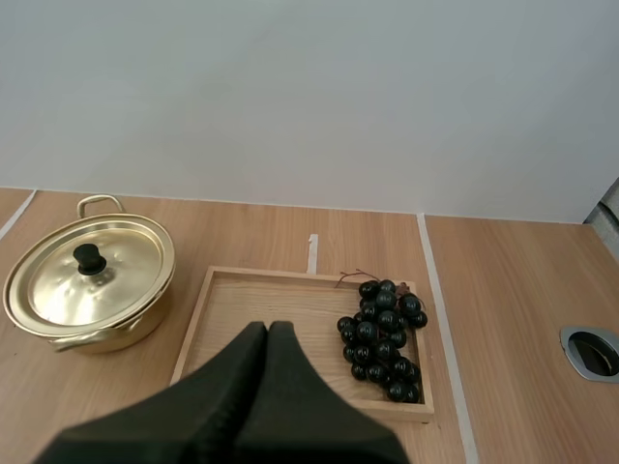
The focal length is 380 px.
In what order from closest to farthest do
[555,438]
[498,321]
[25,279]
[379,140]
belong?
[555,438], [25,279], [498,321], [379,140]

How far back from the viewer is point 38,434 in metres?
0.358

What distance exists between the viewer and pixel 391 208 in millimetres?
590

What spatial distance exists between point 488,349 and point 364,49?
375 millimetres

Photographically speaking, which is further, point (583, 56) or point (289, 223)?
point (289, 223)

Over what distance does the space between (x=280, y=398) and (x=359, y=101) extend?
0.450 meters

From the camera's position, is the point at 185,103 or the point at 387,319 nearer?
the point at 387,319

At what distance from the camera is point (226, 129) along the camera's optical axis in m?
0.505

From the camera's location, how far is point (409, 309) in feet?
1.327

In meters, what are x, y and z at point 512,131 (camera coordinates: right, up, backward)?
(0.261, 0.135, -0.484)

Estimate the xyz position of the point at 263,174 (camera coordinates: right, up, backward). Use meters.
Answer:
(-0.072, 0.091, -0.557)

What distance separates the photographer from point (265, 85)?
45.8 cm

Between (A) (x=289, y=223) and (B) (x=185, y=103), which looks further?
(A) (x=289, y=223)

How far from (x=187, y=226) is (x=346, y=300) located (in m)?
0.265

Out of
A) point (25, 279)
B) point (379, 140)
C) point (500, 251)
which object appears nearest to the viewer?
point (25, 279)

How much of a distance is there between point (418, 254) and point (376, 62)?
0.262 meters

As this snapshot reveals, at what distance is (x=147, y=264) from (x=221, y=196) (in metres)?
0.204

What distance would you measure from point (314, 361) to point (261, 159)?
288mm

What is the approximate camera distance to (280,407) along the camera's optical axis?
0.063 meters

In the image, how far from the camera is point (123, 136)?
523 mm

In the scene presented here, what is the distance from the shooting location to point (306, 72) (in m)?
0.444

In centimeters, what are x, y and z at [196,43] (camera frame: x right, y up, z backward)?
(-13.2, 22.0, -42.6)

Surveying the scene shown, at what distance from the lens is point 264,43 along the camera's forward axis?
1.384ft
